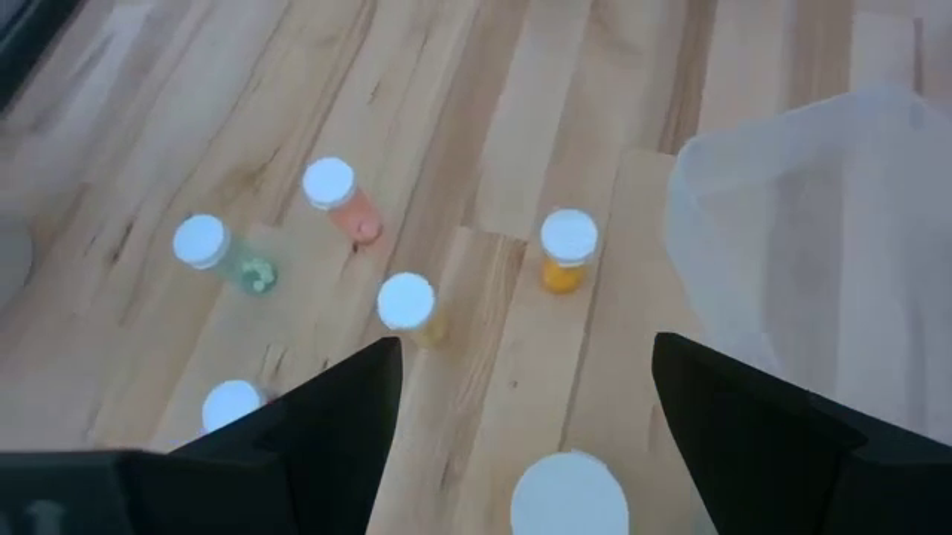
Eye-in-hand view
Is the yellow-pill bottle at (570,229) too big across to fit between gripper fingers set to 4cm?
no
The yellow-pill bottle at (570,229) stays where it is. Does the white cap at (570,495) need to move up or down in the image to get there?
up
